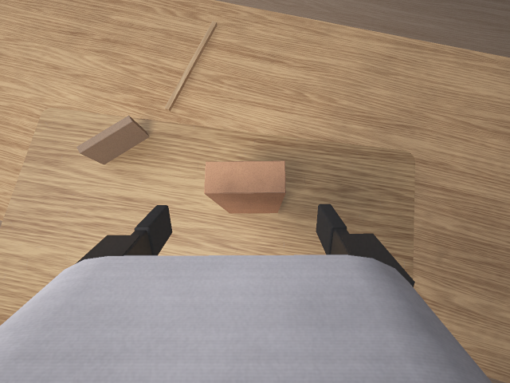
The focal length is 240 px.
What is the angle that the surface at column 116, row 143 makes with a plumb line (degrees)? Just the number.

0

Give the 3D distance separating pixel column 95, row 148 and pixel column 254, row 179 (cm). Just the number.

30.4

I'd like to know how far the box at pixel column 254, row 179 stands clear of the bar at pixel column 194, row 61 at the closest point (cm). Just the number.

19.9

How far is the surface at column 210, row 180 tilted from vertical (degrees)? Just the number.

90

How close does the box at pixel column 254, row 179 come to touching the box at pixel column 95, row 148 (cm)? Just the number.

18.7

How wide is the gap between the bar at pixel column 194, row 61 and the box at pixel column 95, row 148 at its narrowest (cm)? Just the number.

5.5

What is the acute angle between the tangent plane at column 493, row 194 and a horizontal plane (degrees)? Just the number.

0

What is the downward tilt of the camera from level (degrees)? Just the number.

78

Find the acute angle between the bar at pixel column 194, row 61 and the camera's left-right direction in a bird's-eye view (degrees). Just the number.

66

